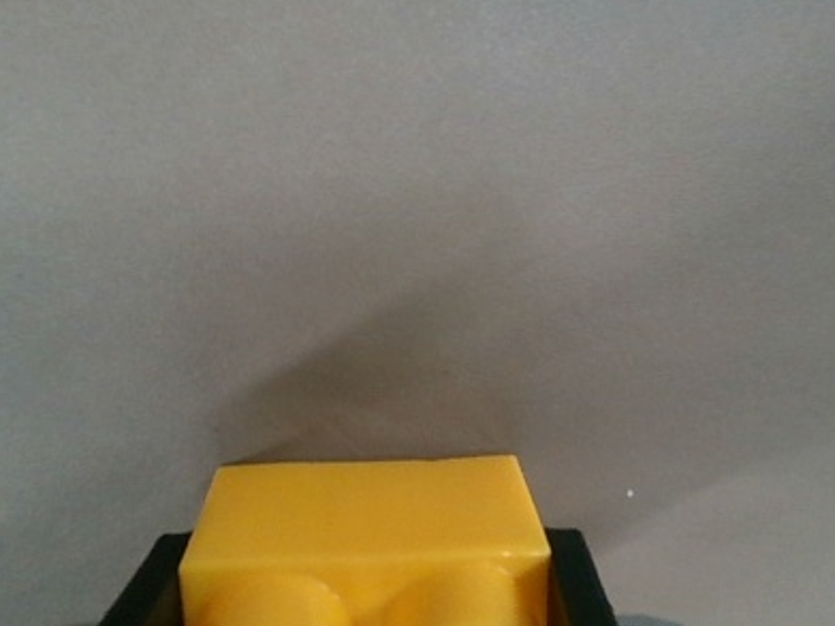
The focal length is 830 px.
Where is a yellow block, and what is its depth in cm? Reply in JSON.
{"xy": [355, 588], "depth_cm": 13.6}
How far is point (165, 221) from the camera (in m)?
0.156
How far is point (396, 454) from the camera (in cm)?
17.0
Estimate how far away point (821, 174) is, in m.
0.167
